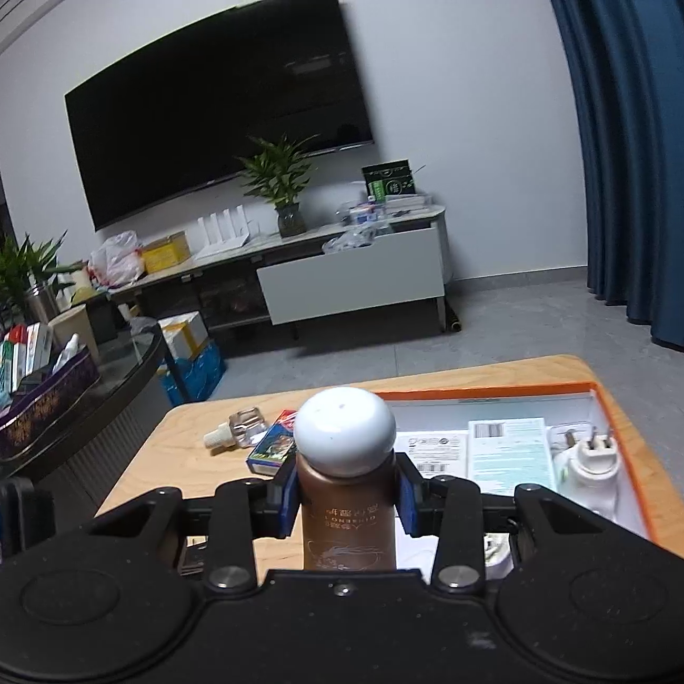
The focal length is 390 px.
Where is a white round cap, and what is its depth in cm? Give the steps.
Pixel: (344, 429)
Edges: (293, 432), (395, 432)
Size in pixels = 395 - 293 = 102 px
True size ≈ 2.9 cm
Distance from the camera = focal length · true size / size in pixels = 390 · 2.9 / 102 = 11.1 cm
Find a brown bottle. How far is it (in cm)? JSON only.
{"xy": [347, 519], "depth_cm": 11.0}
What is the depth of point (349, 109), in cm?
128.8
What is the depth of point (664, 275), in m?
0.931
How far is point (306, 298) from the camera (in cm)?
129.2
